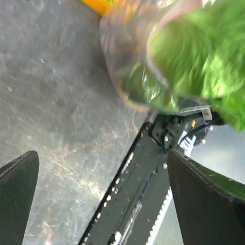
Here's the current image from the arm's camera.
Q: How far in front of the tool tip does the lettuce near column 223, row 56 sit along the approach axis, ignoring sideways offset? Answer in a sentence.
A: The axial distance from the jaws to the lettuce near column 223, row 56 is 8.9 cm.
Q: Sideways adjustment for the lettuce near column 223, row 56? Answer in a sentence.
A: The sideways correction needed to align the end effector with the lettuce near column 223, row 56 is 10.3 cm right.
